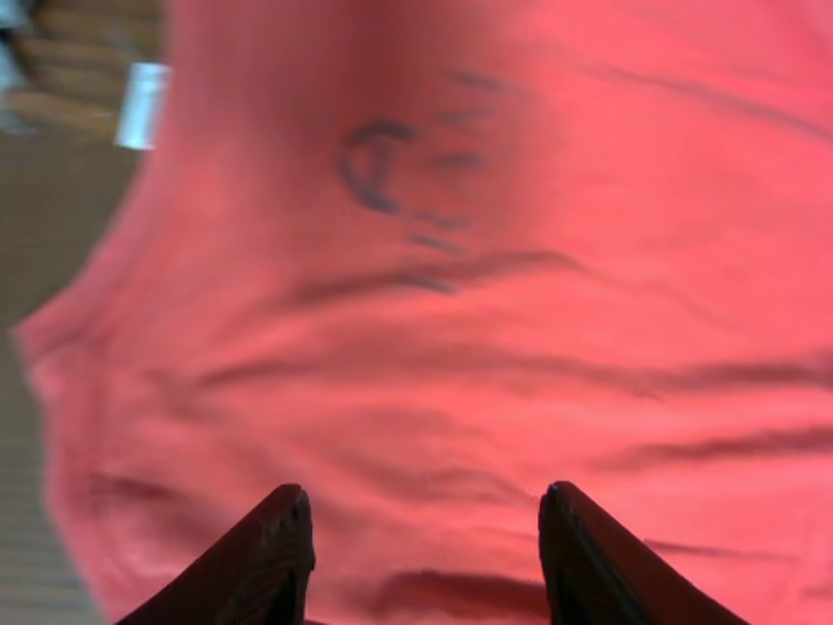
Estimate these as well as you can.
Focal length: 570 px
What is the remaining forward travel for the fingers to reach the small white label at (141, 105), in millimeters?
154
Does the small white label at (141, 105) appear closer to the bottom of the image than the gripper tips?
no
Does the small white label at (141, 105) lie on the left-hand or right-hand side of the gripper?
left
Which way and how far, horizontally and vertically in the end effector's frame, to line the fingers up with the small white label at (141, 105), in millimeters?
left by 107 and up by 50
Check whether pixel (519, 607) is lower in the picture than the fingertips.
yes
